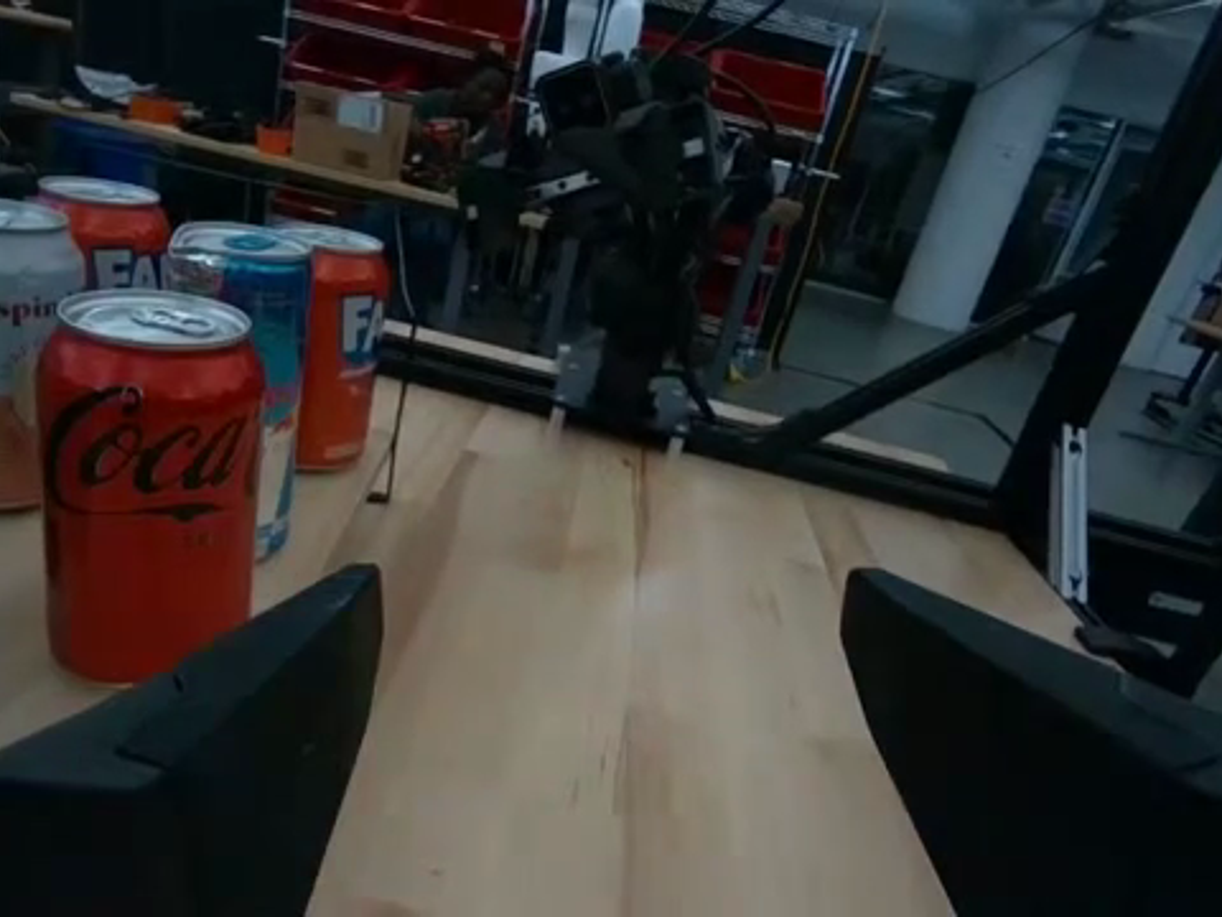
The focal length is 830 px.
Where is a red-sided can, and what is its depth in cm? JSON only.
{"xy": [350, 266], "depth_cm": 40.1}
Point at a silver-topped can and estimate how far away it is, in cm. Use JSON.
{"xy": [238, 263], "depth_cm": 30.0}
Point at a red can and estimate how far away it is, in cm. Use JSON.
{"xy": [146, 370], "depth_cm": 22.7}
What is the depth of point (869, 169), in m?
4.826
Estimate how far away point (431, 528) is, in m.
0.511
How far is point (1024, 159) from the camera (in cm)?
472.6
